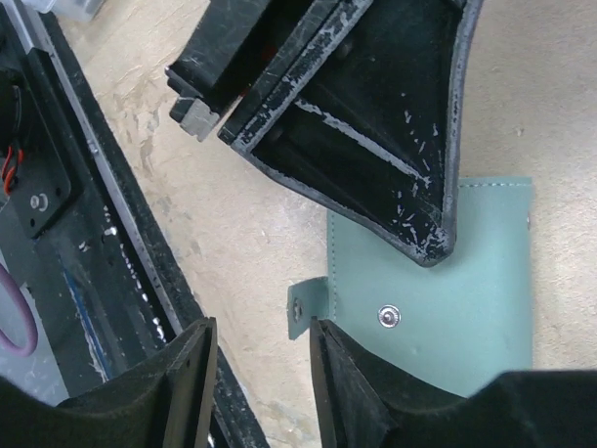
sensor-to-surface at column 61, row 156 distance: 294 millimeters
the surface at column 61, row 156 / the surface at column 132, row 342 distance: 143 millimeters
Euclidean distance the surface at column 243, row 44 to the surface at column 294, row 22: 15 millimeters
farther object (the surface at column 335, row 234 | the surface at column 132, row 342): the surface at column 132, row 342
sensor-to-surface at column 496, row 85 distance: 174 millimeters
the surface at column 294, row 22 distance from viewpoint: 97 millimeters
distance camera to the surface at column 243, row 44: 91 millimeters
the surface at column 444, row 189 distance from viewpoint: 130 millimeters
